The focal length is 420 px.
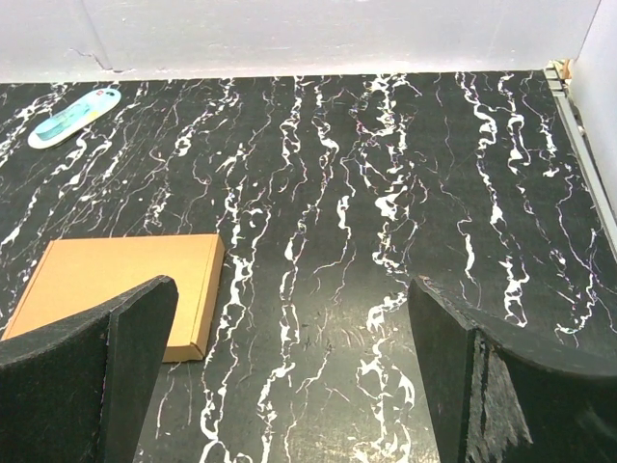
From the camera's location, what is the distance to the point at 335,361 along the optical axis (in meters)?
0.393

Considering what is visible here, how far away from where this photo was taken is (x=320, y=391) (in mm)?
377

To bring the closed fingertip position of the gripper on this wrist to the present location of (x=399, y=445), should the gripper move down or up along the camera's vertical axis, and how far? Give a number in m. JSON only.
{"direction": "down", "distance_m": 0.158}

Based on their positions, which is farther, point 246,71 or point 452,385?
point 246,71

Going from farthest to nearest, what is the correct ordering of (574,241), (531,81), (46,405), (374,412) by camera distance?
(531,81)
(574,241)
(374,412)
(46,405)

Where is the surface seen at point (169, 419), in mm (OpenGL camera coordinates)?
(-126, -170, -376)

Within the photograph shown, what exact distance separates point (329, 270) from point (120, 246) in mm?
234

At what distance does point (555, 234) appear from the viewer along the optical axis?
454 mm

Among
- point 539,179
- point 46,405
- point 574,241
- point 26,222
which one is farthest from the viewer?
point 26,222

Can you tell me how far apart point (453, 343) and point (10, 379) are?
9.2 cm

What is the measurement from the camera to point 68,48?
0.751m

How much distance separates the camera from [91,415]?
91mm

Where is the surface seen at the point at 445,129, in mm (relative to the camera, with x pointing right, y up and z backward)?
(192, 142, -581)

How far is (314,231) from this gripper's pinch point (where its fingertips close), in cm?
34.5

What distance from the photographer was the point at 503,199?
1.615 feet

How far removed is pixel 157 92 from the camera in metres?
0.719

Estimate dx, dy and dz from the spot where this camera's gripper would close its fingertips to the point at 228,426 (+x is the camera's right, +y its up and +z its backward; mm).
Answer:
(-64, -153, -217)

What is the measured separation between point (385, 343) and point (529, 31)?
53.4 centimetres

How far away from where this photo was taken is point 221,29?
687mm

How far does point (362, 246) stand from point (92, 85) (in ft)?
1.985

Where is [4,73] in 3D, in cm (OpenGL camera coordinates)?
(-58.6, 30.3, -80.3)

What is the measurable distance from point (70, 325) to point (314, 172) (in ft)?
1.562

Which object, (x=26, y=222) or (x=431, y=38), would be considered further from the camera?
(x=431, y=38)

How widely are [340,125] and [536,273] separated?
328 millimetres

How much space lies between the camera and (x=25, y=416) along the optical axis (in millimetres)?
70

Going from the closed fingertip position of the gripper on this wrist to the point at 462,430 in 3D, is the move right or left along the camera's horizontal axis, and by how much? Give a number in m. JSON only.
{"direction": "right", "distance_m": 0.044}

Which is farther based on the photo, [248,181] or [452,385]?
[248,181]
